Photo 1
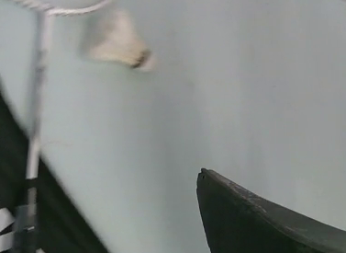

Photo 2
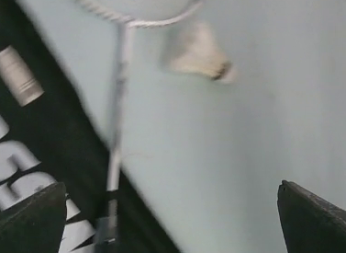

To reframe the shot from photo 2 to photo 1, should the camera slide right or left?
Right
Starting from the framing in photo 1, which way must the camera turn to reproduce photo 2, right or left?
Left
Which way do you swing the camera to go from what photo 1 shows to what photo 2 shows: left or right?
Left
